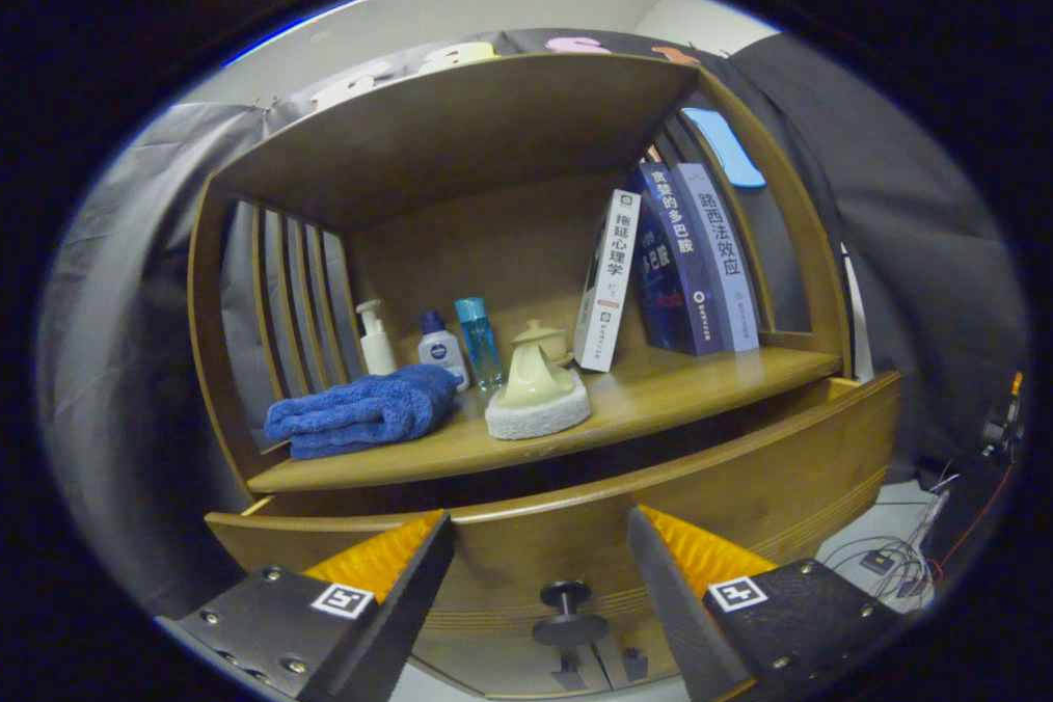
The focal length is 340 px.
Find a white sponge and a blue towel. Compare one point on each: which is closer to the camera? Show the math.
White sponge: at (546, 417), depth ≈ 21.1 cm
Blue towel: at (380, 410), depth ≈ 25.4 cm
Compare the depths: 21.1 < 25.4
Answer: white sponge
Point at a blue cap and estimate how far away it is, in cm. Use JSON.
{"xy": [473, 312], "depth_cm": 44.0}
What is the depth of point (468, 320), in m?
0.442
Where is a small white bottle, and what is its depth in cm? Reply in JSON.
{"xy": [439, 348], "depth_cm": 46.7}
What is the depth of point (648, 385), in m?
0.278
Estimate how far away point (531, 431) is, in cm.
21.2
